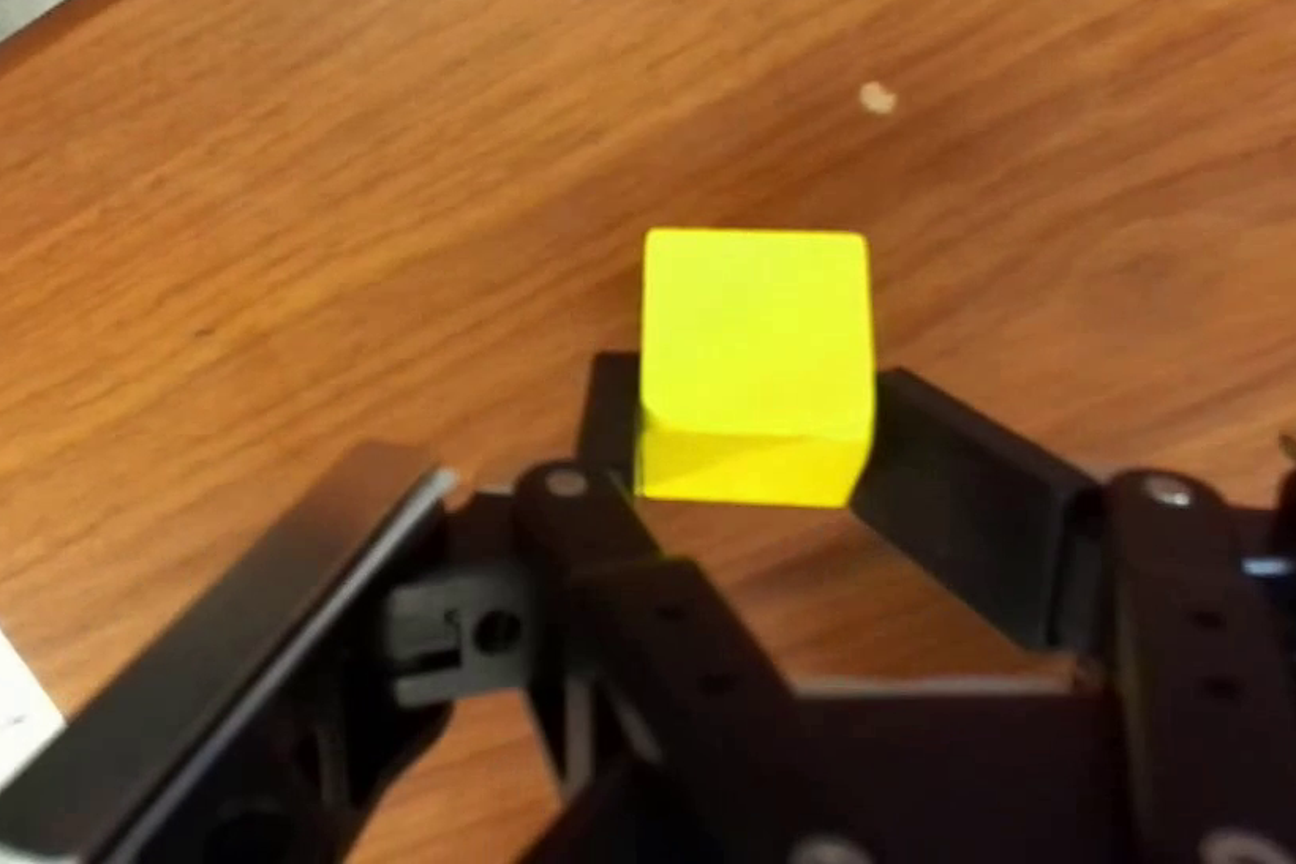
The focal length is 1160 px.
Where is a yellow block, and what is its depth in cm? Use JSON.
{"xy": [757, 329], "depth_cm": 14.9}
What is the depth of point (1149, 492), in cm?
12.1
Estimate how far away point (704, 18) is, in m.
0.174
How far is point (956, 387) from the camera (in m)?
0.184
